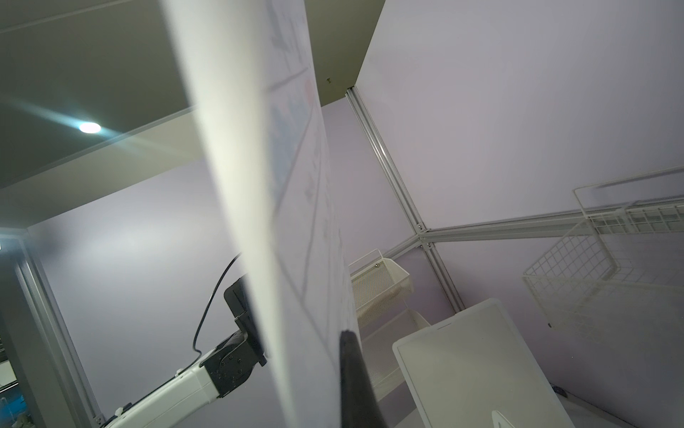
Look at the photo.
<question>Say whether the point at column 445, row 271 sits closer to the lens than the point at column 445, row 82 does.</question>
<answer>no</answer>
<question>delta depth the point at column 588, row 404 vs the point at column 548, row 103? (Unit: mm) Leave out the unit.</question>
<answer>150</answer>
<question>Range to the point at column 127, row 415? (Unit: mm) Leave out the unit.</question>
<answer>357</answer>
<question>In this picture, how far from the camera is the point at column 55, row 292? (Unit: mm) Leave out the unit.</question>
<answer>628</answer>
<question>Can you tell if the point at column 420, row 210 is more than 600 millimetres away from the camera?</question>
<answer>yes</answer>
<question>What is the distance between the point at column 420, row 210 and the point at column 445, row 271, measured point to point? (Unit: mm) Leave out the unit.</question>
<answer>210</answer>
